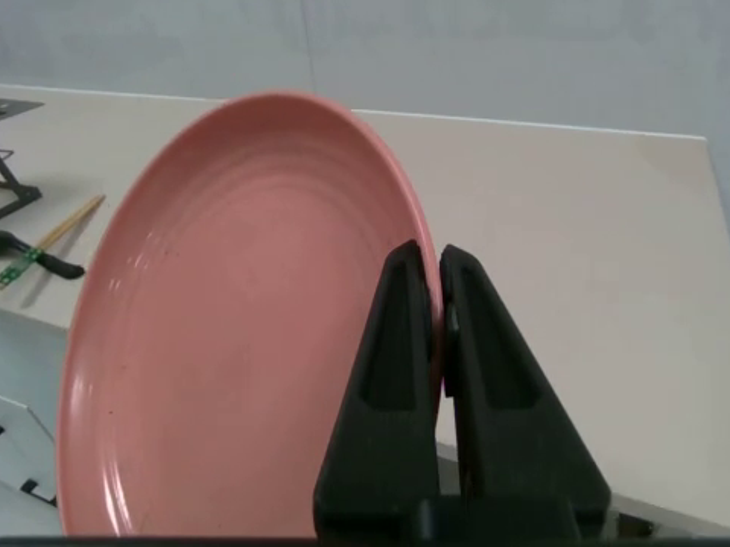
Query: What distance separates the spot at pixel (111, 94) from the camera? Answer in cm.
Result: 106.5 centimeters.
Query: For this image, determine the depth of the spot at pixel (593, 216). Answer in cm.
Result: 52.5 centimeters.
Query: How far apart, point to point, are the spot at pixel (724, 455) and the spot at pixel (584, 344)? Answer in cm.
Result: 11.6 centimeters.
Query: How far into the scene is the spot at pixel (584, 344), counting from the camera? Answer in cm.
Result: 38.0 centimeters.
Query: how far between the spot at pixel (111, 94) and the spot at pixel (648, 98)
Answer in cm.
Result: 101.1 centimeters.
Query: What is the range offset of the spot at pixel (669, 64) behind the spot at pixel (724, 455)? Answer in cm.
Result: 33.4 centimeters.
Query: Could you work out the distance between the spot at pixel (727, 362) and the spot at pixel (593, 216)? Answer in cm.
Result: 21.7 centimeters.
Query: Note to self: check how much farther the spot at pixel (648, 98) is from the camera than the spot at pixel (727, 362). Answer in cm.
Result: 31.1 centimeters.
